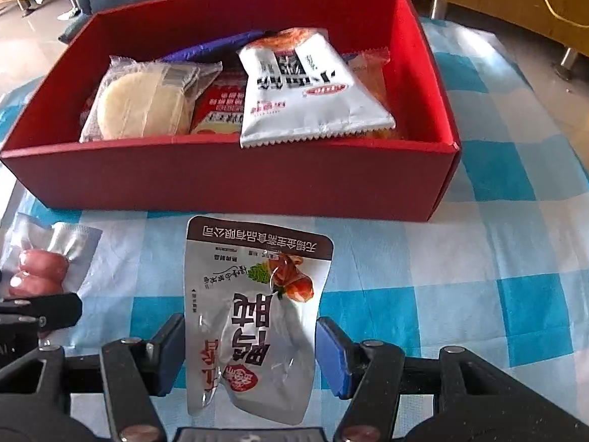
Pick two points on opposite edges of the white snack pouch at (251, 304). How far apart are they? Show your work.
True size ≈ 7.4 cm
Edges: (239, 407), (262, 224)
Size in the image = √((262 - 239)² + (407 - 224)²) = 184 px
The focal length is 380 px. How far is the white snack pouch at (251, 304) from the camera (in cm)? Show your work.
Distance from the camera = focal length × true size / size in the image = 380 × 7.4 / 184 = 15.3 cm
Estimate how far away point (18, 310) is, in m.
0.132
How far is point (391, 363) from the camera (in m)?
0.083
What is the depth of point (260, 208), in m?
0.229
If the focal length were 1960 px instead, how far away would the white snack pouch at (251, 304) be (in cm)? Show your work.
Distance from the camera = focal length × true size / size in the image = 1960 × 7.4 / 184 = 78.8 cm
